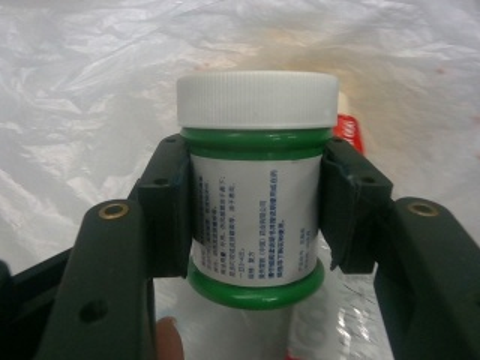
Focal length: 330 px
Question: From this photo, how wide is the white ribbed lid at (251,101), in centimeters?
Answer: Approx. 1.4 cm.

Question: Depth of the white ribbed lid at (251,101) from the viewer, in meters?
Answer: Approx. 0.081 m.

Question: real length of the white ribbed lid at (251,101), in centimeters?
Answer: Approx. 4.5 cm.

